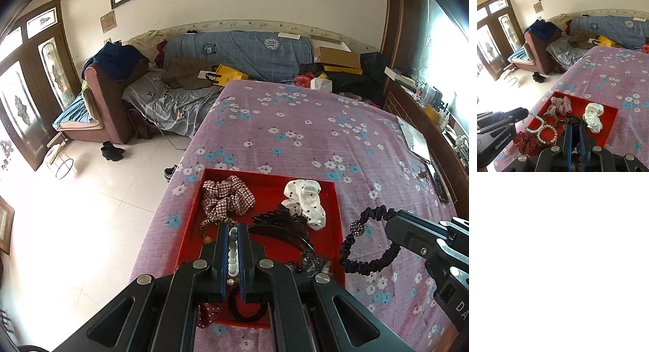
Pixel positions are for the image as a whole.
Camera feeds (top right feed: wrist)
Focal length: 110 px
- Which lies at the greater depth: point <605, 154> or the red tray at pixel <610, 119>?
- the red tray at pixel <610, 119>
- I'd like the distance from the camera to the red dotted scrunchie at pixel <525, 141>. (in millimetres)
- 259 mm
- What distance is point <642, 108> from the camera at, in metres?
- 0.269 m
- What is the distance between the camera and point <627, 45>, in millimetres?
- 1233 mm
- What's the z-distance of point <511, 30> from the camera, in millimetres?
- 2894 mm
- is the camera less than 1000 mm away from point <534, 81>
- no
